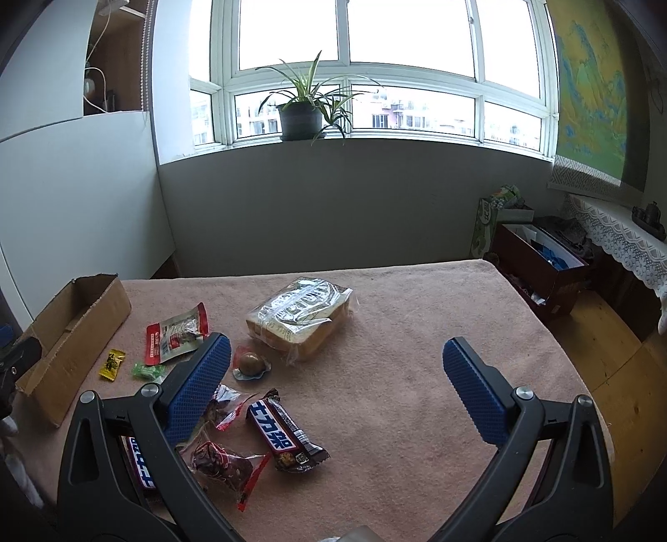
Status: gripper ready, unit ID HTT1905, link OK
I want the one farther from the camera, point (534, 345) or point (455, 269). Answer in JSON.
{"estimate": "point (455, 269)"}
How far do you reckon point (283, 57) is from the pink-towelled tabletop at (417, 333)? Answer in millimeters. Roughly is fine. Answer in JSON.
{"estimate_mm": 1564}
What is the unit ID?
The unit ID is HTT1905.
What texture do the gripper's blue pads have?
small raised bumps
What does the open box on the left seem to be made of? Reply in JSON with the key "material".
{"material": "cardboard"}
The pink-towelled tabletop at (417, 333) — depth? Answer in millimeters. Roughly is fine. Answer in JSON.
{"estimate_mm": 279}
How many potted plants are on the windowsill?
There is one potted plant on the windowsill.
